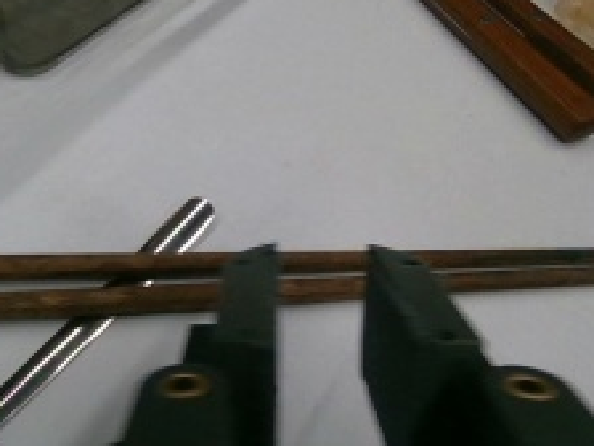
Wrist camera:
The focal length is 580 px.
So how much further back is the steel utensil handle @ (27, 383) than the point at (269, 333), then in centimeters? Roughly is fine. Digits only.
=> 5
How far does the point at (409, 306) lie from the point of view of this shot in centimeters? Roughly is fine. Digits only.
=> 8
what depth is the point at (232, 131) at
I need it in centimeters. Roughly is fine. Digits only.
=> 19
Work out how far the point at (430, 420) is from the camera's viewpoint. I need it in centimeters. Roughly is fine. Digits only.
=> 8
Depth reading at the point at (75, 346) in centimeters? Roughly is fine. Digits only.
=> 14
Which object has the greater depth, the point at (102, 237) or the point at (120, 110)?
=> point at (120, 110)
